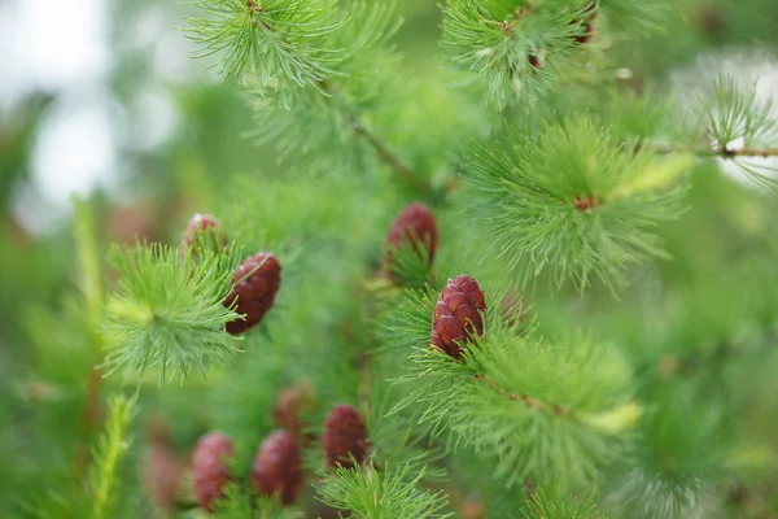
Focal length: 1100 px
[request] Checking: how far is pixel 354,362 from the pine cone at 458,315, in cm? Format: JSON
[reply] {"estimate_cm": 10.9}
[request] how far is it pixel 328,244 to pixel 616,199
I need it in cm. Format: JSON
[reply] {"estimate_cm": 14.7}
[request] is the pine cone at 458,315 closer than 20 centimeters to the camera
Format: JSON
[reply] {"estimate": false}
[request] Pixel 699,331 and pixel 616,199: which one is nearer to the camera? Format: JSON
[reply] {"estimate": "pixel 616,199"}
